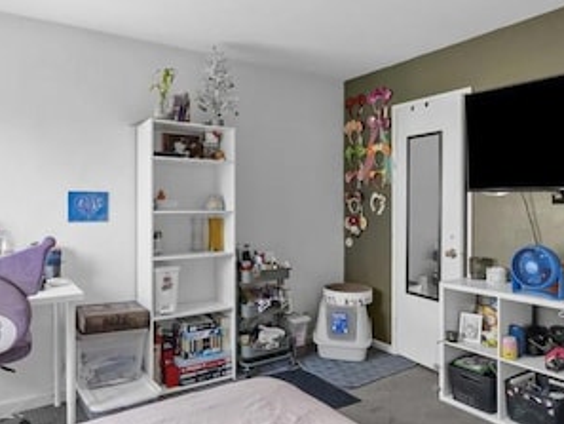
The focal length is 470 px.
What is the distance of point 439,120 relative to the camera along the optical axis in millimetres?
3573

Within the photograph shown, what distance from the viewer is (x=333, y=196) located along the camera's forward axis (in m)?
4.38

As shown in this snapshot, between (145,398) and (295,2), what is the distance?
2.54 m

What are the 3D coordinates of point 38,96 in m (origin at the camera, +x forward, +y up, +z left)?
(2.93, 0.73, 1.54)

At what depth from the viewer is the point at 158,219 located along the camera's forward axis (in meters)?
3.47

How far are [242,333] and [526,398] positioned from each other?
6.37 ft

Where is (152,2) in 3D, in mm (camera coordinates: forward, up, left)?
(2715, 1219, 758)

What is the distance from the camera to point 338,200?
14.5 ft

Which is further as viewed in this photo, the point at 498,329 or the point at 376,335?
the point at 376,335

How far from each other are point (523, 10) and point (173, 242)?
278cm

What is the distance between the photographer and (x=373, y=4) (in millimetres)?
2794

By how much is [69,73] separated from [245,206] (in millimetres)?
1623

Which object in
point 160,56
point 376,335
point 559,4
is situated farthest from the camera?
point 376,335

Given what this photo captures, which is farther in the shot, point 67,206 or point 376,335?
point 376,335

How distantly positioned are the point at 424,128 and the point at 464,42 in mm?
662

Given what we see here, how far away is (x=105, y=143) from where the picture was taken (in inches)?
125

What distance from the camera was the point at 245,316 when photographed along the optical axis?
357 cm

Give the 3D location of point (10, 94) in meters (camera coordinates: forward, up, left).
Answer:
(2.84, 0.73, 1.68)

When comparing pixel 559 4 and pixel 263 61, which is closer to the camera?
pixel 559 4

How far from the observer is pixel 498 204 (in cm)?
322

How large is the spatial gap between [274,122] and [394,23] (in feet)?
4.23

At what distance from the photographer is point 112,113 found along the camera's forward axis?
3201 millimetres

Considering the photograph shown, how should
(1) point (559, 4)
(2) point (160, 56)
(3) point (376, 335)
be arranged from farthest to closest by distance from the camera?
(3) point (376, 335) > (2) point (160, 56) > (1) point (559, 4)
